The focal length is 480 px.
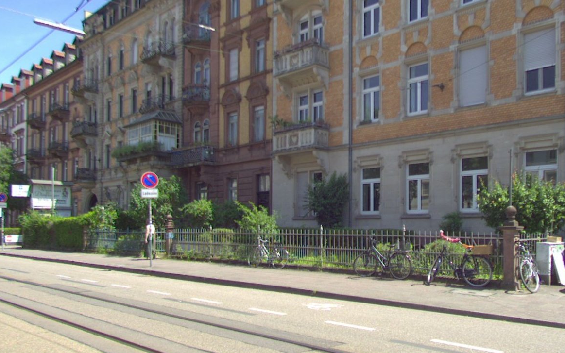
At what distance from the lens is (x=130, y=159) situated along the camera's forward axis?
3323cm

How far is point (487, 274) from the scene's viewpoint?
10.9 metres

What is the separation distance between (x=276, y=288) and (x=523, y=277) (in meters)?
5.99

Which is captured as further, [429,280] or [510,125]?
[510,125]

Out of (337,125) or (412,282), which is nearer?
(412,282)

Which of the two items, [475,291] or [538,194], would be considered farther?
[538,194]

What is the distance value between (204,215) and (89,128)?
990 inches

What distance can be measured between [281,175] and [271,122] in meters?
2.68

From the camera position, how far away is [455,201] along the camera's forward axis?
18020 millimetres

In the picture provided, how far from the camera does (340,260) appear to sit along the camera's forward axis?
1438cm

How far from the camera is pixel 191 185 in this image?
31738 millimetres

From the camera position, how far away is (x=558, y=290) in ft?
31.4

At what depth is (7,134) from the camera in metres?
62.3

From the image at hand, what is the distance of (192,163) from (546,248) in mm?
22134

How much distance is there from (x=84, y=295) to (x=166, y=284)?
2.59 m

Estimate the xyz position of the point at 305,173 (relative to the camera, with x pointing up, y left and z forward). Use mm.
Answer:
(154, -1214, 24122)

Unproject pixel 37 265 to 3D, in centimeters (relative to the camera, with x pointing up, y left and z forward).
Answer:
(-370, 1029, 2167)

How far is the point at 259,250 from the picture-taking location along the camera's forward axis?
55.4 ft

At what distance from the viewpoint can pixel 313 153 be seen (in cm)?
2251

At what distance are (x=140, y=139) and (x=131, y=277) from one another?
18.5 meters

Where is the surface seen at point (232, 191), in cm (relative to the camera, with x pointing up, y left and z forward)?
(-86, 288, 2933)

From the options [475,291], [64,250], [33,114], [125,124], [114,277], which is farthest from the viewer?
[33,114]

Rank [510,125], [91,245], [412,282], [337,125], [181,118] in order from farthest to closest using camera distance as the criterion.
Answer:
1. [181,118]
2. [91,245]
3. [337,125]
4. [510,125]
5. [412,282]
